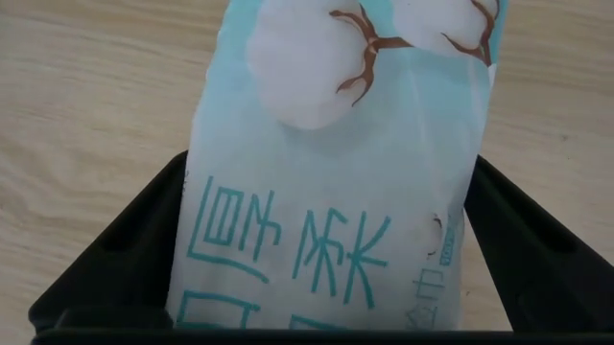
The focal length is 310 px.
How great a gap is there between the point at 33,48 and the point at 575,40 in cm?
32.5

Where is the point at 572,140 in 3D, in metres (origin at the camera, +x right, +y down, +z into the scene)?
(0.146, -0.017, 0.173)

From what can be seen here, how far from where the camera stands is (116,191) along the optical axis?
0.171 m

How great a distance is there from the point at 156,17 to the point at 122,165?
0.094 metres

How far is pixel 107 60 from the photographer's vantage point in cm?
18.7

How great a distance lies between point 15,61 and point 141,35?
77 millimetres

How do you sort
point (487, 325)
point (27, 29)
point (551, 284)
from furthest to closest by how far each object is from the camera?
point (27, 29) > point (487, 325) > point (551, 284)

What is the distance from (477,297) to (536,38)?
0.507 feet

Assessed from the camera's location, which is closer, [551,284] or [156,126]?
[551,284]

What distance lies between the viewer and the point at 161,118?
17.9 centimetres

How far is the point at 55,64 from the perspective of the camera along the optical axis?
187 millimetres

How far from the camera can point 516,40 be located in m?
0.187

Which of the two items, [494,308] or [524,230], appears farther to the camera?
[494,308]

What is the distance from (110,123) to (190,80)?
5.1 cm

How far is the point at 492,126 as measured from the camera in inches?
6.93

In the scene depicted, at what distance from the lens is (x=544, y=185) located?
16.7 cm

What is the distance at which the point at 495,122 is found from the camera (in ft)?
0.579

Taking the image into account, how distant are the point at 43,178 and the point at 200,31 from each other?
12.2 centimetres

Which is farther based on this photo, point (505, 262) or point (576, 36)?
point (576, 36)

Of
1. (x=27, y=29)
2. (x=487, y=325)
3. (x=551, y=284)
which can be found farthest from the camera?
(x=27, y=29)

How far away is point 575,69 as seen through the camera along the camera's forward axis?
7.17 inches

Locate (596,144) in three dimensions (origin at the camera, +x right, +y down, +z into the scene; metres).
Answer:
(0.159, -0.015, 0.172)

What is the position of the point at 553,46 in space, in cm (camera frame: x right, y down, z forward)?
(14.5, -7.4, 18.6)
